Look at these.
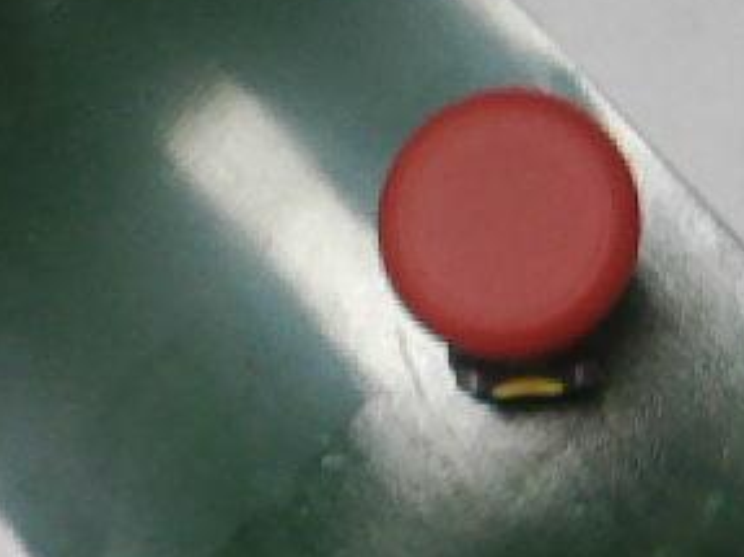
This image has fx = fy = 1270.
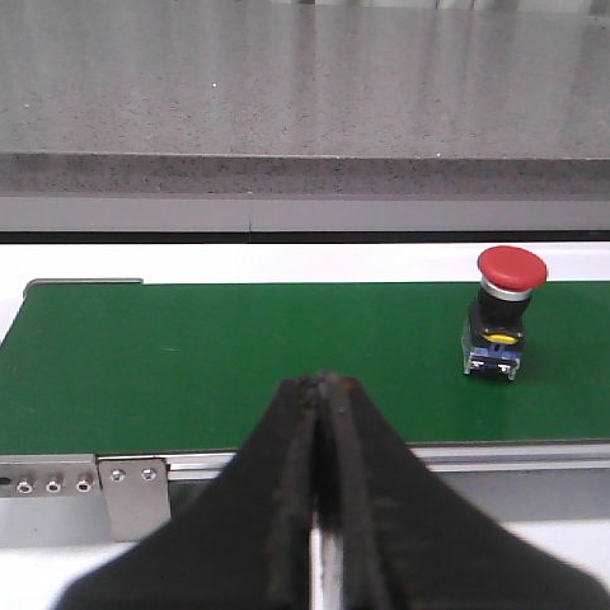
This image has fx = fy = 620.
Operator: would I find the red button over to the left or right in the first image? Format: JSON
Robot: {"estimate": "right"}
